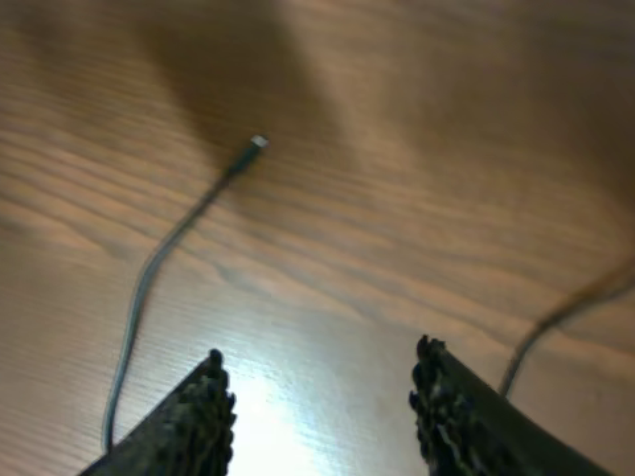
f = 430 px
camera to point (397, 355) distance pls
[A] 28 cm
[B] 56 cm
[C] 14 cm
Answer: [A] 28 cm
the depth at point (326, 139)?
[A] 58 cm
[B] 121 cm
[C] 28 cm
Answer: [C] 28 cm
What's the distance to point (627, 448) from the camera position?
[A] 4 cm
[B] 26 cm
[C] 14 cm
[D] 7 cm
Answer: [B] 26 cm
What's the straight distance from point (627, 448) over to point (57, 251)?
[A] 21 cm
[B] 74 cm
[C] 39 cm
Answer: [C] 39 cm
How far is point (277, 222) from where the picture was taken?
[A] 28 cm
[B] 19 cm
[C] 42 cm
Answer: [A] 28 cm
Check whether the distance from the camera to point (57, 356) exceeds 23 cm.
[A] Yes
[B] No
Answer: [A] Yes
